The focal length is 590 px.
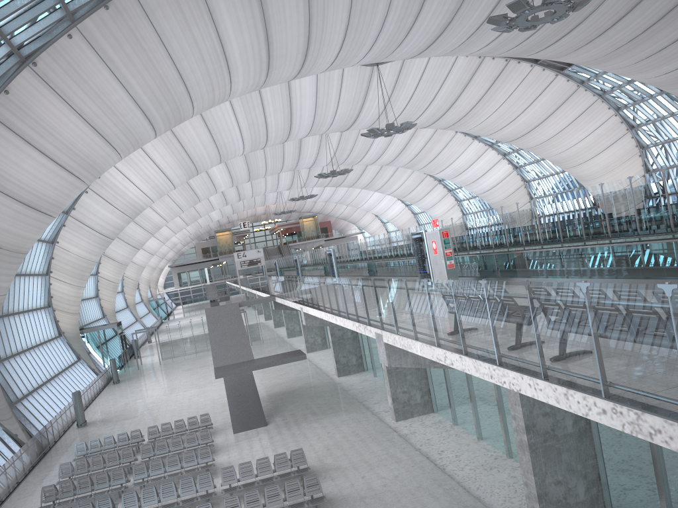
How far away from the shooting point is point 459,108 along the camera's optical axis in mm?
48547

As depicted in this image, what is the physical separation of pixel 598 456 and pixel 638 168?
149 ft

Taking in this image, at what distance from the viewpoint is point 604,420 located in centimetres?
531

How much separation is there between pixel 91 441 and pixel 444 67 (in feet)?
112

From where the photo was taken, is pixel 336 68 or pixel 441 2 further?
pixel 336 68

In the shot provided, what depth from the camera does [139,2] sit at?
2127 centimetres

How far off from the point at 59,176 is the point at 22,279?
13.2 meters

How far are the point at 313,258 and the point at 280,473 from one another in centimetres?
3362

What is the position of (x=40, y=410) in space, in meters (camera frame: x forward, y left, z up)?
(31.00, 15.78, -8.27)

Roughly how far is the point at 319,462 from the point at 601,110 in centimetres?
4108

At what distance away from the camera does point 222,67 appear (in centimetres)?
2631

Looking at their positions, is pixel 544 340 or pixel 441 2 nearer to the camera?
pixel 544 340

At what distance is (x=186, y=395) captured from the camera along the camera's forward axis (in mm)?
34140

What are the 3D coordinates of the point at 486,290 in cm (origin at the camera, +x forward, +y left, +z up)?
(706, -178, -44)

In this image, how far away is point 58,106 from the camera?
74.2 ft

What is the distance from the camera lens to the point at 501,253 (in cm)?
1614

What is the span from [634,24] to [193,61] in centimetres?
2351

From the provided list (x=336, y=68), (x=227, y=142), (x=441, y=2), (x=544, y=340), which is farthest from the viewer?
(x=227, y=142)

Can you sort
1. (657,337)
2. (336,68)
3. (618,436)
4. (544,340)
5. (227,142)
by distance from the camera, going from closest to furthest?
1. (657,337)
2. (544,340)
3. (618,436)
4. (336,68)
5. (227,142)

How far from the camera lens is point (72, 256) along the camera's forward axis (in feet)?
136

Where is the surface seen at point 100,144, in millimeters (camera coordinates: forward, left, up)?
(25683, 10412, 4793)

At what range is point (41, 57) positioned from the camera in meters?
20.9
